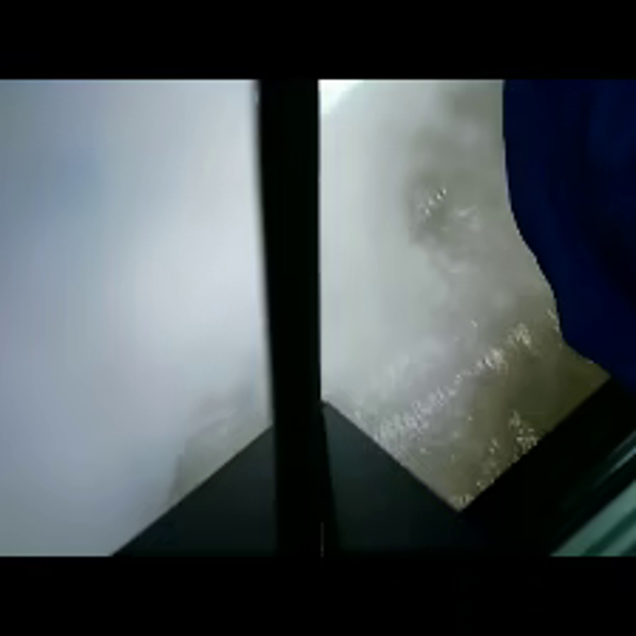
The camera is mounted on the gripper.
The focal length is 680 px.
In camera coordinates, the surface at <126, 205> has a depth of 0.517 meters.
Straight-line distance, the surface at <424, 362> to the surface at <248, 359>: 0.128 meters.
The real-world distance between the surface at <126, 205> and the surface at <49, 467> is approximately 0.210 meters.
